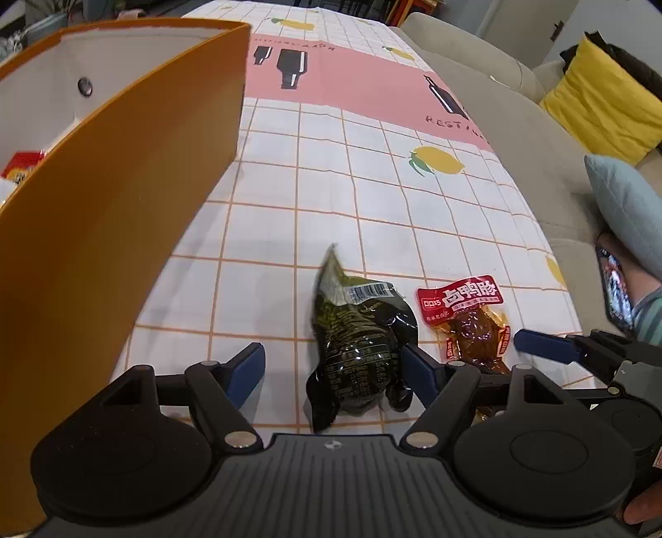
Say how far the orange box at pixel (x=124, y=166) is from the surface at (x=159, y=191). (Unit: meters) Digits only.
0.038
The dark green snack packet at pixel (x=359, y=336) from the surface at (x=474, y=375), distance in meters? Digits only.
0.058
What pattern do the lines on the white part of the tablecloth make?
The lines make a grid of orange-brown squares.
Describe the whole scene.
A black gripper with blue pads reaches over a table where a dark green packet and a red packet lie on a patterned cloth. An orange box with a white inside stands on the left. On the right is a beige sofa with cushions, where part of a person can be seen near a phone.
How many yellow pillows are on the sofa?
There is one yellow pillow on the sofa.
